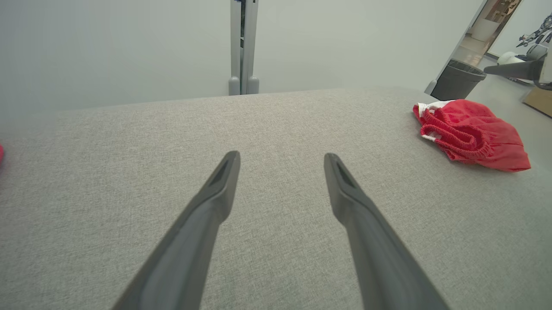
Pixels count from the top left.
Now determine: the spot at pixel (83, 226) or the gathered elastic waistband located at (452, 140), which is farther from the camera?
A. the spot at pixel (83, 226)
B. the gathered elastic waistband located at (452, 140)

B. the gathered elastic waistband located at (452, 140)

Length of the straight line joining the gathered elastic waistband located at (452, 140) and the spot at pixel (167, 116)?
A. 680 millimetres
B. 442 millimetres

B. 442 millimetres

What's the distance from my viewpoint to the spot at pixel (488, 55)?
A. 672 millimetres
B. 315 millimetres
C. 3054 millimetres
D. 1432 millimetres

C. 3054 millimetres

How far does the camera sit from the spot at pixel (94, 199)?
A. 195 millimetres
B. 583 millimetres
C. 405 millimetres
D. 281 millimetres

A. 195 millimetres

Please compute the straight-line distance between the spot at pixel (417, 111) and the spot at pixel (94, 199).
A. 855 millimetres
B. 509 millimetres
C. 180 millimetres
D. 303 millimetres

B. 509 millimetres

